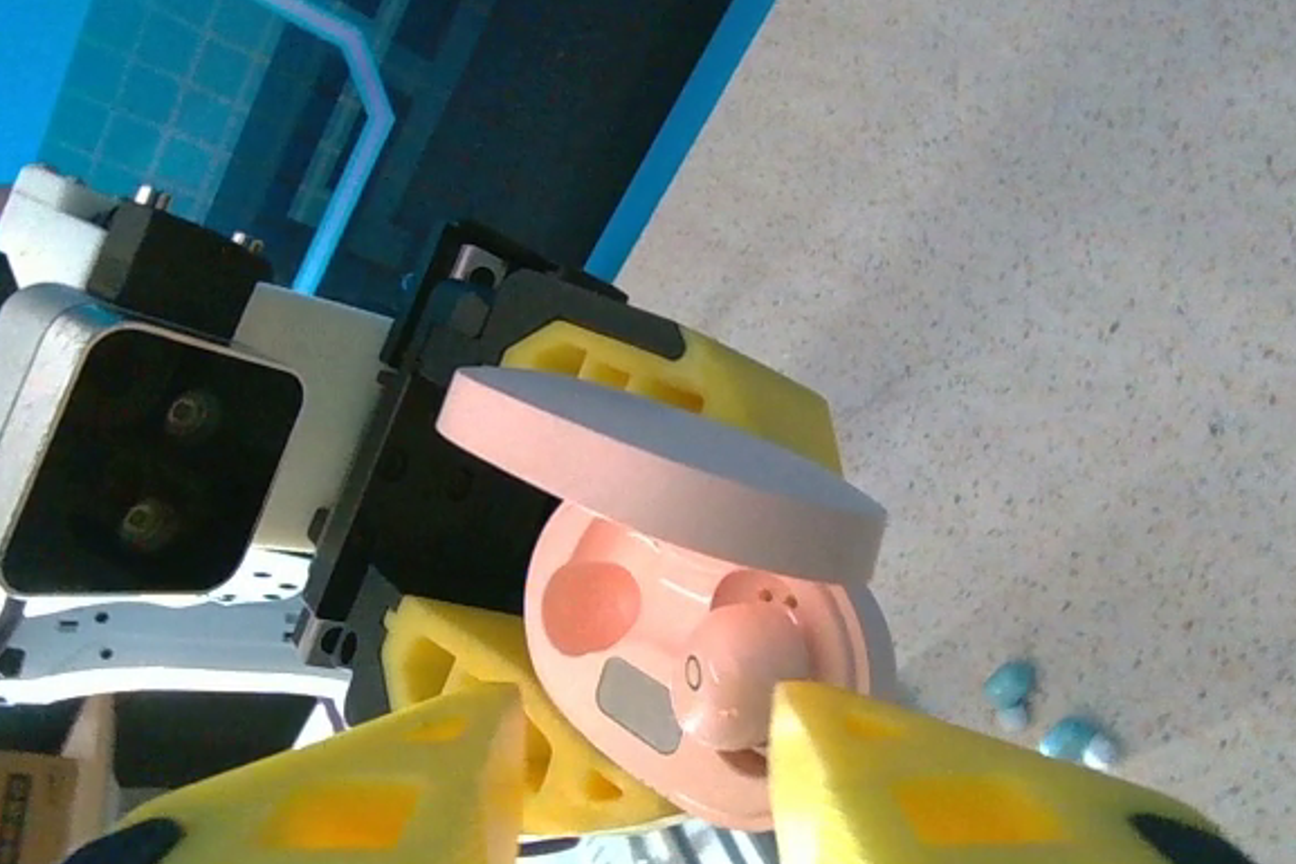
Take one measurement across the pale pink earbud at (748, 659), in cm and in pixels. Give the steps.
Physical size ≈ 2.0 cm
Opposite edges: (695, 736), (785, 608)
Size in the image = √((785 − 695)² + (736 − 608)²) = 156 px
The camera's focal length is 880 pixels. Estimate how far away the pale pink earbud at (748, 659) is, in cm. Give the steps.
Distance = focal length × physical size ÷ size in the image = 880 × 2.0 ÷ 156 = 11.3 cm
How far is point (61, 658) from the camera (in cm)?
42.8
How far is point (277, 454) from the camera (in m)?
0.150
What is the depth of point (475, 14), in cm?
67.0
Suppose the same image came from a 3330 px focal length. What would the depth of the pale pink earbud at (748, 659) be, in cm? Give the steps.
Distance = focal length × physical size ÷ size in the image = 3330 × 2.0 ÷ 156 = 42.7 cm
